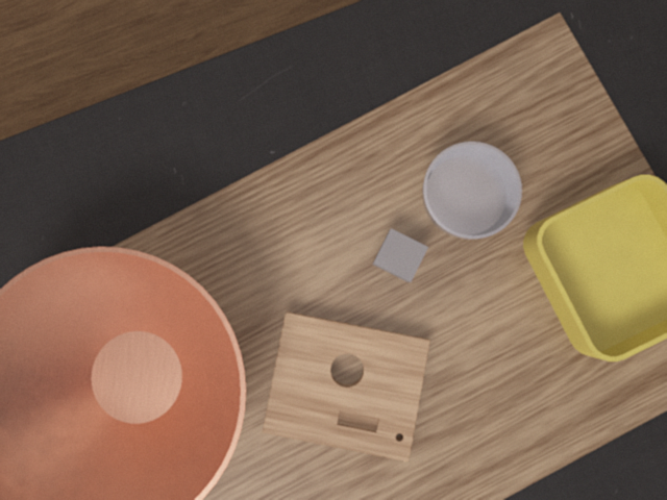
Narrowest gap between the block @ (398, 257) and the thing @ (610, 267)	7.5 cm
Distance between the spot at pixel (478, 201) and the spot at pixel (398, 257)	7.8 cm
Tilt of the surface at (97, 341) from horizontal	46 degrees
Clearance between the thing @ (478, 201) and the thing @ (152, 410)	16.2 cm
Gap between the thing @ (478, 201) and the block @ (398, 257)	1.6 cm
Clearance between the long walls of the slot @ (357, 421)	1.1 cm
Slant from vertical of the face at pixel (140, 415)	90 degrees
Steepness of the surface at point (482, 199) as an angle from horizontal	0 degrees
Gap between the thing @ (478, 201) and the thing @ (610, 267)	1.9 cm
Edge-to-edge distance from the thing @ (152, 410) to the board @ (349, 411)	4.1 cm
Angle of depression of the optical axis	86 degrees
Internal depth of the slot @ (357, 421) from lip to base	0.6 cm
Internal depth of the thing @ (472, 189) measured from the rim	2.2 cm
